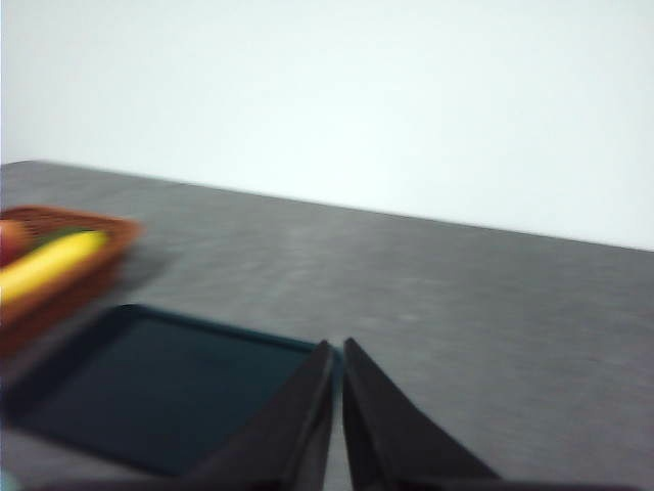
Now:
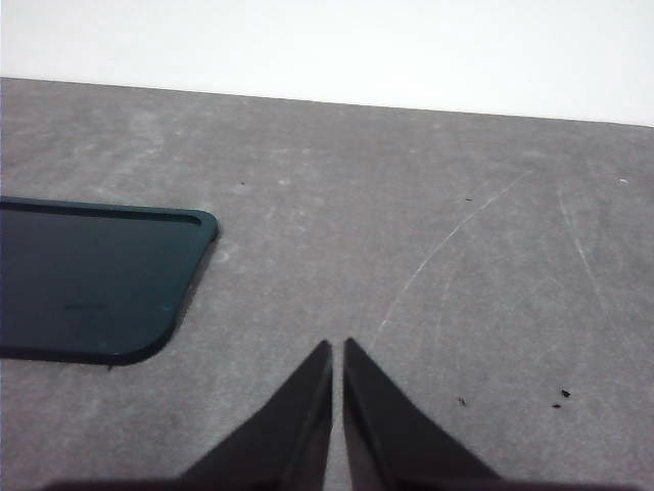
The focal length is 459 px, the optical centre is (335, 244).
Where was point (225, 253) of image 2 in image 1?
hidden
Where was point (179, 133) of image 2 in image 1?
[323, 254]
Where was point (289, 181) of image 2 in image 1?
[415, 319]
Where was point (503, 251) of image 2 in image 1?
[630, 436]
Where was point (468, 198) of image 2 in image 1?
[597, 362]
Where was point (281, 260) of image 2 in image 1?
hidden
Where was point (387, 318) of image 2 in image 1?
out of view
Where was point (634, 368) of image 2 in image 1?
out of view
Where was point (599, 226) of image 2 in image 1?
out of view
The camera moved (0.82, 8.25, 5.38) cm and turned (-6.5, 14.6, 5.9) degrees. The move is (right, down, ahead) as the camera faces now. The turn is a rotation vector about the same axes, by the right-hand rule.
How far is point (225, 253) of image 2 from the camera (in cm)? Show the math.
Same point in image 1: hidden, so can't triangulate
Depth by eye ≈ 34.9 cm
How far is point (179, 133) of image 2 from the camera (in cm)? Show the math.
Same point in image 1: (323, 254)
Lens distortion: small
Without the rotation = (323, 254) rotated by (6.5, -14.6, -5.9) degrees = (201, 208)
Parallax in y = 208 − 133 = 75 px
Pixels from centre = 208 − 244 = -36 px
Depth = (focal length × move down − pixels from centre × move ahead) ÷ parallax = (459 × 8.25 − (-36) × 5.38) ÷ 75 = (3786.75 − (-193.68)) ÷ 75 = 3980.43 ÷ 75 = 53.1 cm
